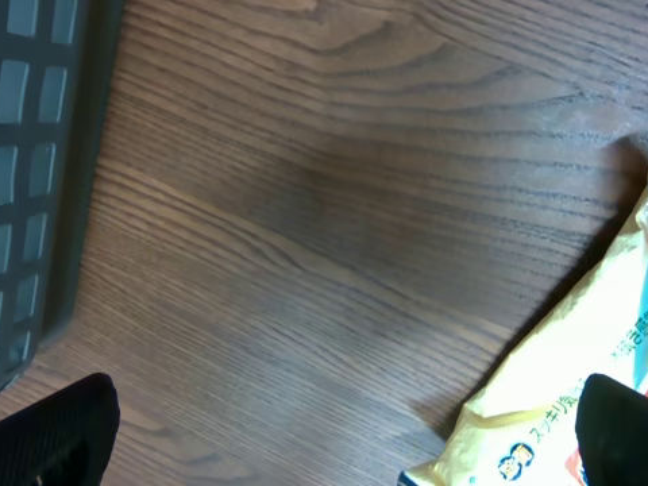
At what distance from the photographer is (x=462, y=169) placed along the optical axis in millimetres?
216

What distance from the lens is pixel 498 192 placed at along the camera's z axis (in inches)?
8.43

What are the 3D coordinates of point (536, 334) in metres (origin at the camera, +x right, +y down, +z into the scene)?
(0.108, 0.046, 0.218)

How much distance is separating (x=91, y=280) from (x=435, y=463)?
0.24 metres

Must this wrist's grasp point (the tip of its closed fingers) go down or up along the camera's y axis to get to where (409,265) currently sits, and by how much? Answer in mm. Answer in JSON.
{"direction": "up", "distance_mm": 22}

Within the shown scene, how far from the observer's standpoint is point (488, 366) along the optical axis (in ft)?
0.77

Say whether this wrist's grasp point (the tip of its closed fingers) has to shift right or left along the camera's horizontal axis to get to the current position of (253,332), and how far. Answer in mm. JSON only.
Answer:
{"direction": "left", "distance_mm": 45}

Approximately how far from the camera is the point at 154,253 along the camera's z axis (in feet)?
0.90

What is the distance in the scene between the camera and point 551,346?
21.5 cm

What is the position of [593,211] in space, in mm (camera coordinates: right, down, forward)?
(129, -15, 205)

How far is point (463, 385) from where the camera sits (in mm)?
241

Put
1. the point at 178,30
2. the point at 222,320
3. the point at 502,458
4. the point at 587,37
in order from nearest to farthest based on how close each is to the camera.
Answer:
the point at 587,37 → the point at 502,458 → the point at 178,30 → the point at 222,320

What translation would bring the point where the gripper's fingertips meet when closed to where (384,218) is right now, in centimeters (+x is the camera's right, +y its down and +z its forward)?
(2.9, -4.7, 13.7)

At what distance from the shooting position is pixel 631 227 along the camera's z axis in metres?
0.19

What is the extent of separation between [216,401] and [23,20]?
226mm

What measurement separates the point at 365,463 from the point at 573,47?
253mm

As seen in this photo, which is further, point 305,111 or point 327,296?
point 327,296

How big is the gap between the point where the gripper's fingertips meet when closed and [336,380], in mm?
172

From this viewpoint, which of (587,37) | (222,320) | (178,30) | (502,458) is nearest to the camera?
(587,37)

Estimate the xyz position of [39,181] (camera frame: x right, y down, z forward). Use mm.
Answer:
(-137, -30, 216)

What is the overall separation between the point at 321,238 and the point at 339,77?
84 mm

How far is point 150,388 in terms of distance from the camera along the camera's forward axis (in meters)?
0.30

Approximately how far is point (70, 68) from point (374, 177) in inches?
6.08

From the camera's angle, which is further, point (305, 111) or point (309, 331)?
point (309, 331)

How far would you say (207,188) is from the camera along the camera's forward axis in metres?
0.25

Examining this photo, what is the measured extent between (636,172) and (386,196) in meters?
0.12
